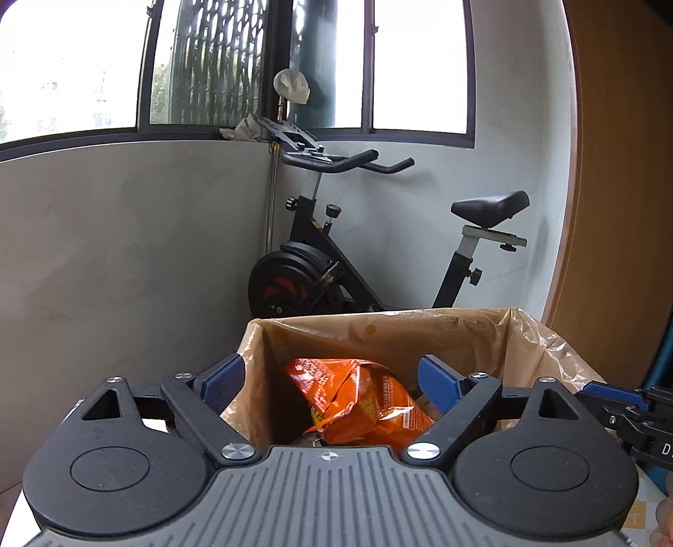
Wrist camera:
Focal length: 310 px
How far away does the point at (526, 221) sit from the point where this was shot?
It's 968 mm away.
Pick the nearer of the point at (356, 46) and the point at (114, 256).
The point at (114, 256), it seems.
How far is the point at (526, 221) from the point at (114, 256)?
Around 1423 mm.
